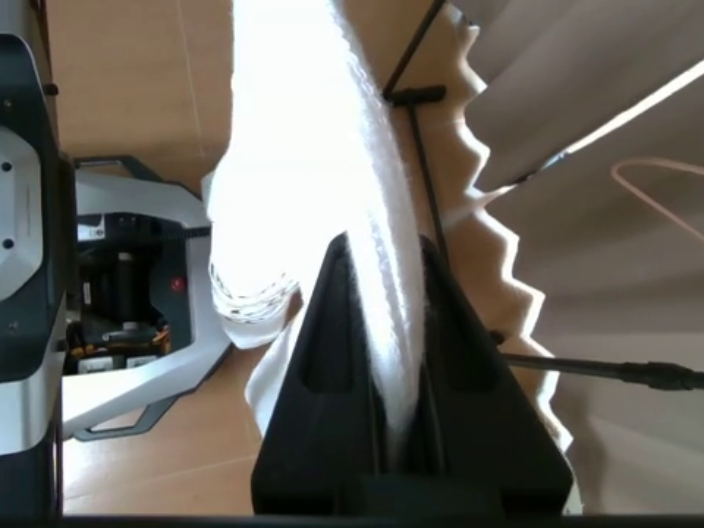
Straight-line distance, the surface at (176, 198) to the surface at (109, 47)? approx. 0.595 m
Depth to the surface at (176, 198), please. approx. 1.029 m
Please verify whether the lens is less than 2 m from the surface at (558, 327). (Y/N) Y
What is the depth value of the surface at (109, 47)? approx. 1.282 m
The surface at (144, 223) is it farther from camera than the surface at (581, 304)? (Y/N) N
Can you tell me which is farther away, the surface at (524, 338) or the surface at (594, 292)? the surface at (524, 338)
